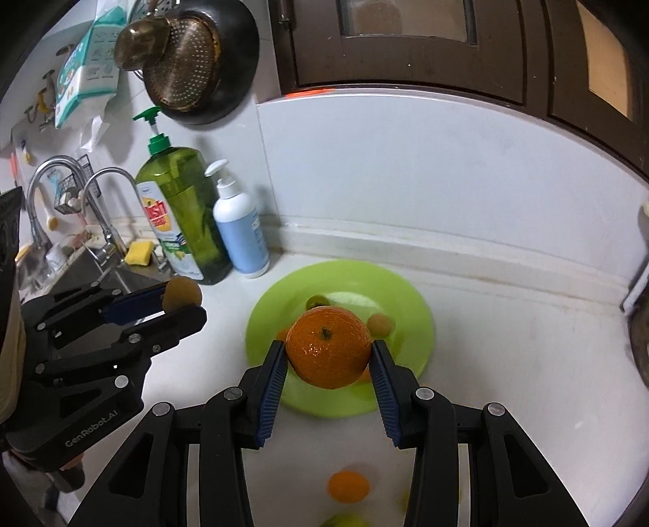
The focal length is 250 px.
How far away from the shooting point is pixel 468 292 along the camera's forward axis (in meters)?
0.325

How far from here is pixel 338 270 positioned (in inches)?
14.04

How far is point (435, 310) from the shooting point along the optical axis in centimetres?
31.1

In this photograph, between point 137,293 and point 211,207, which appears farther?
point 211,207

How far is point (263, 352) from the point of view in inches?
10.77

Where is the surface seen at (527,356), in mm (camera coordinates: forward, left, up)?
(236, -259, -100)

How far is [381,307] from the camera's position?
1.035 ft

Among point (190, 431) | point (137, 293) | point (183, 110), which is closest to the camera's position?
point (190, 431)

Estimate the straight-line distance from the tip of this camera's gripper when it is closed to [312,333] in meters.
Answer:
0.026

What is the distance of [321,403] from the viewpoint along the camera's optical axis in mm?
225

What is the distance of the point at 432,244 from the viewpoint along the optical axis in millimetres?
338

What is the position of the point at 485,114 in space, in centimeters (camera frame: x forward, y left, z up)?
(19.7, -18.1, 18.9)

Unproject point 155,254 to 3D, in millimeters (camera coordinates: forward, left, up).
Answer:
(498, 415, 60)

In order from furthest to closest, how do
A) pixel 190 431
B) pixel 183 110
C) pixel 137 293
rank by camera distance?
pixel 183 110 → pixel 137 293 → pixel 190 431

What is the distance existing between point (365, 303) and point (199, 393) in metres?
0.242

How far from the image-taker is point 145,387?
0.827 ft

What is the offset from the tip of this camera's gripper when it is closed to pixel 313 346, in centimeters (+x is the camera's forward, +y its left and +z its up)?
(-2.5, 0.7, 0.7)

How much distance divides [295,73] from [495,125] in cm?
28.9

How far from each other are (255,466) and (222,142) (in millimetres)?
433

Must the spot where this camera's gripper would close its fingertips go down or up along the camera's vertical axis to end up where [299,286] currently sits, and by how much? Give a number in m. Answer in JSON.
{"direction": "up", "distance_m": 0.026}

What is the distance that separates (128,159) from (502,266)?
783 millimetres

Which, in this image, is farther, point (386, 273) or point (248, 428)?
point (386, 273)

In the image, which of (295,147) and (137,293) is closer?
(137,293)

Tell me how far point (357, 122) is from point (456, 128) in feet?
0.398

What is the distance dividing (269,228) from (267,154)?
12.8 centimetres

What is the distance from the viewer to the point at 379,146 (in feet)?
0.906

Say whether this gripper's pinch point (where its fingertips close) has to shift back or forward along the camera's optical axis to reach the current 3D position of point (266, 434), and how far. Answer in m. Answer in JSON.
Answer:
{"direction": "back", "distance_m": 0.057}
